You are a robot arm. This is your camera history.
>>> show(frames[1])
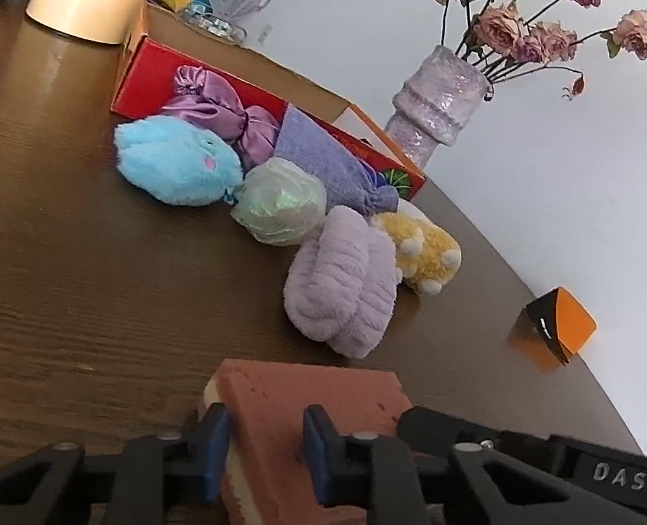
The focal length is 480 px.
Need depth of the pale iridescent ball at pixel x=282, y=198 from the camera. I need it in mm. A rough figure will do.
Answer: 294
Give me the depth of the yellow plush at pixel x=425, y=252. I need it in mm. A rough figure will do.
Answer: 388
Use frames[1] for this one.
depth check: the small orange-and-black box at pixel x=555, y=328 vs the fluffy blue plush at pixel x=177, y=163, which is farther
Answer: small orange-and-black box
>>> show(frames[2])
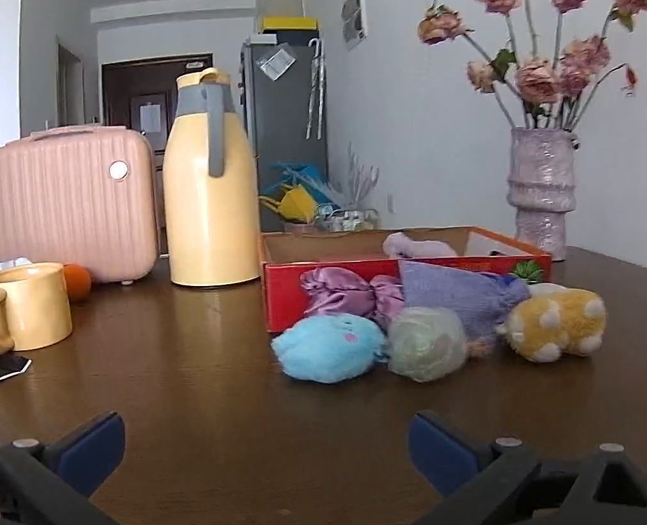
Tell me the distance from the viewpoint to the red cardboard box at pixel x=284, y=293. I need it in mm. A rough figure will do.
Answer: 452
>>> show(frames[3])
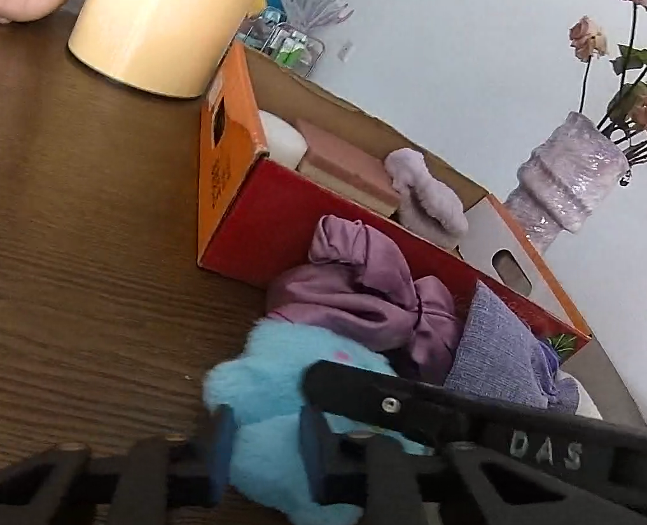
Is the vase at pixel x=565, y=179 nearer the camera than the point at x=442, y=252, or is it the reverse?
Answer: point at x=442, y=252
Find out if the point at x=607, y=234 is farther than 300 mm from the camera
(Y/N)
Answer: Y
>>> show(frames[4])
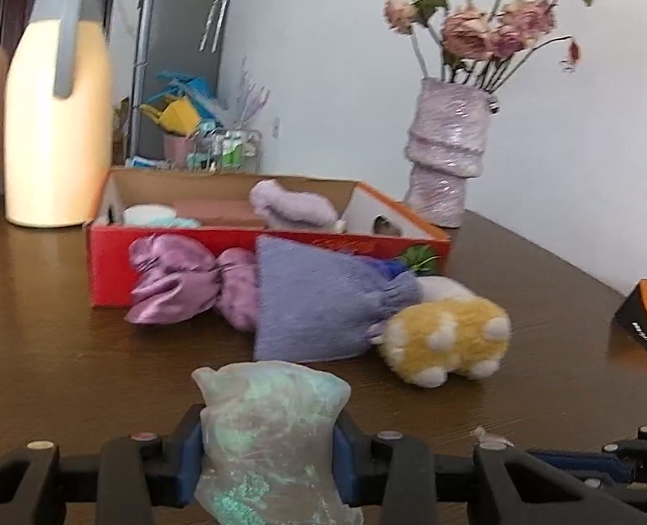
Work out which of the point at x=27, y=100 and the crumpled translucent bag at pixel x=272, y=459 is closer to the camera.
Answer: crumpled translucent bag at pixel x=272, y=459
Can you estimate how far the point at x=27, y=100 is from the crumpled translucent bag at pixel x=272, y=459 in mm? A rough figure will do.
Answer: 490
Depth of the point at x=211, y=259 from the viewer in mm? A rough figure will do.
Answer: 337
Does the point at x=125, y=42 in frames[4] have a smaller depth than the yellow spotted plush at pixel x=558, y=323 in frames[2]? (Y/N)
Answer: N
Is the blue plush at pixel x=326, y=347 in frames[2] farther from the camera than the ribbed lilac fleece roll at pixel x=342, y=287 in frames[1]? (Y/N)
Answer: Y
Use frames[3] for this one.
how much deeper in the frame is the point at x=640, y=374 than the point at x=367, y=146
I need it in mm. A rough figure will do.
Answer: 195
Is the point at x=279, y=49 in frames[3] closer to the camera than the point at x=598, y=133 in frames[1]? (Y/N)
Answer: N
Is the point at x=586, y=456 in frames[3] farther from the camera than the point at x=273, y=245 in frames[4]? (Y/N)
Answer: N
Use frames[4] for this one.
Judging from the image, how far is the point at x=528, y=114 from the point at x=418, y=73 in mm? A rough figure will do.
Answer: 421
